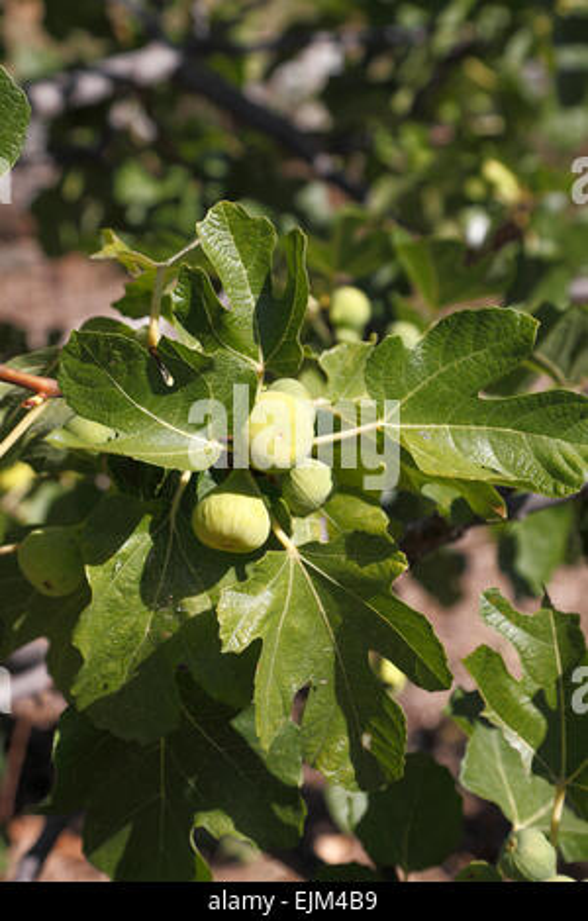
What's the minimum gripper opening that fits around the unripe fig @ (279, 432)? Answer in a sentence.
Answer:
I'd say 0.033 m.
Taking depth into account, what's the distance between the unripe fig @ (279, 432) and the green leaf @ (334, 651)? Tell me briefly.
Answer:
Looks like 0.127 m.
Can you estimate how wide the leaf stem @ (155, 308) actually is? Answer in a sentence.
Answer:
I'd put it at 0.004 m.
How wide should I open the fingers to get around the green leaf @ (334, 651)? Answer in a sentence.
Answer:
I'd estimate 0.132 m.
